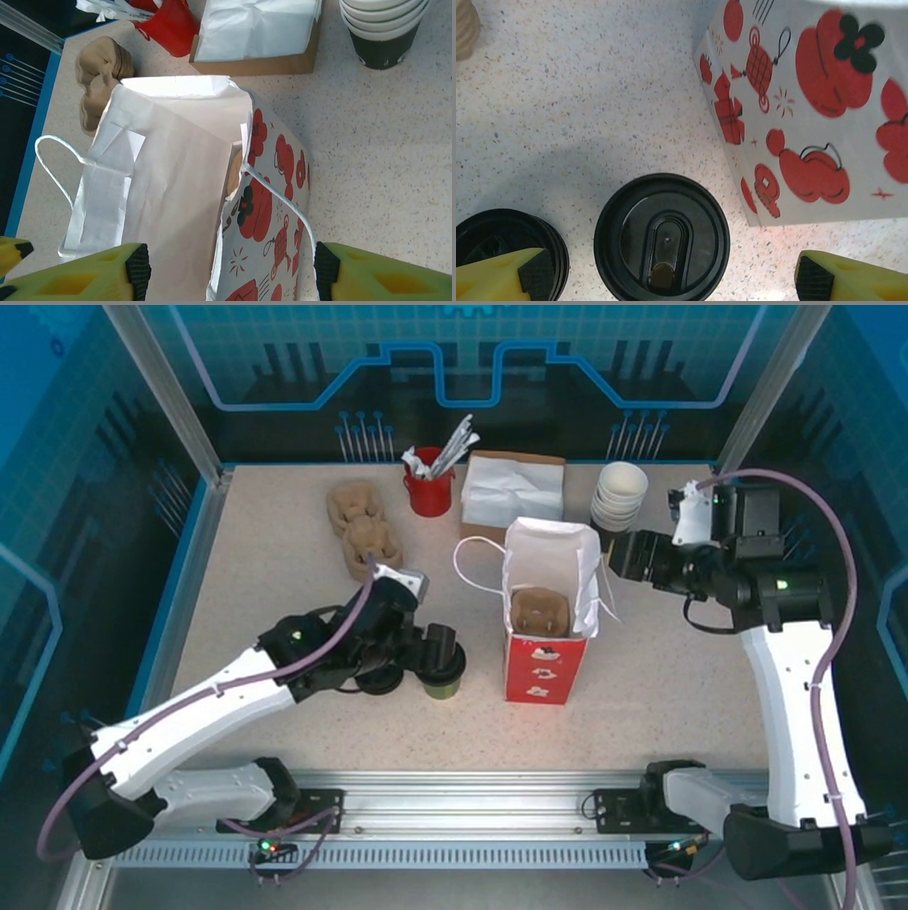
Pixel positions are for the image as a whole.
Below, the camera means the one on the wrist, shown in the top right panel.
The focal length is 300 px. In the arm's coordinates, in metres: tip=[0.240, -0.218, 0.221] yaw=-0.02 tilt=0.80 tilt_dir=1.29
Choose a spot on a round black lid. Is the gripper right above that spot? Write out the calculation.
Round black lid: pixel (662, 242)
Going straight down, the gripper lands at: (635, 255)
Error right in the picture ≈ 0.017 m
Error up in the picture ≈ 0.007 m
Picture right, in the arm's axes = (cos(yaw), sin(yaw)) = (cos(-0.02), sin(-0.02)) = (1.000, -0.020)
Picture up, in the arm's axes = (-sin(yaw), cos(yaw)) = (0.020, 1.000)
Move = error right * picture right + error up * picture up = 0.017 * (1.000, -0.020) + 0.007 * (0.020, 1.000) = (0.017, 0.007) m
New position = tip + move = (0.240, -0.218) + (0.017, 0.007) = (0.257, -0.211) m
Length of the move = sqrt(0.017^2 + 0.007^2) = 0.018 m
Lined up (within 0.02 m)? 0.018 < 0.02, so yes
